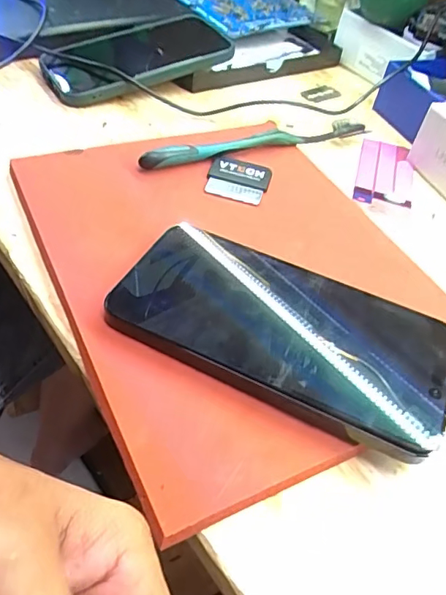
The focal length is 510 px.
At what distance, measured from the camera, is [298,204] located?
0.322 metres

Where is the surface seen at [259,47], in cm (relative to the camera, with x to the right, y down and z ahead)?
(3.6, -24.2, 49.6)

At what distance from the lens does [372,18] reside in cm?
43.4

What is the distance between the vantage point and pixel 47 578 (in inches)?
5.34

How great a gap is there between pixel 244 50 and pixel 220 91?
0.093m

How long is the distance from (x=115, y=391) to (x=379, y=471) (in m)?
0.118

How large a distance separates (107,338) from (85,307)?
2.1cm

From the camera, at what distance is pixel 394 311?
0.245m

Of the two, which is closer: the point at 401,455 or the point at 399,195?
the point at 401,455

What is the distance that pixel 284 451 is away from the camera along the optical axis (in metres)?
0.209

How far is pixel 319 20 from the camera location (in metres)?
0.511

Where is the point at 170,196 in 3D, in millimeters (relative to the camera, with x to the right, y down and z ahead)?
(-32, -61, 307)

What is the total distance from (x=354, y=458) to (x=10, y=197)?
23.8 cm

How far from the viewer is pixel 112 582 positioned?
0.157 meters

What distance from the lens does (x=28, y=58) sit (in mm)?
407

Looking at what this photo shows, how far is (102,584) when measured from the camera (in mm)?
157

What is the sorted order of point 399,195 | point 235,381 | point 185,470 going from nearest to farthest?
point 185,470 → point 235,381 → point 399,195

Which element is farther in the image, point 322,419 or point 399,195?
point 399,195

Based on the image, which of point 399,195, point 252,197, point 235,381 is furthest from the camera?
point 399,195

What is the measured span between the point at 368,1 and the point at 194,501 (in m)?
0.417

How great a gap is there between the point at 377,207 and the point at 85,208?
19.2 centimetres

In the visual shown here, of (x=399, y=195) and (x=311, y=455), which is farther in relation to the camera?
(x=399, y=195)

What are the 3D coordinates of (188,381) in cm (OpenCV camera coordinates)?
(-1.6, 3.8, 22.8)
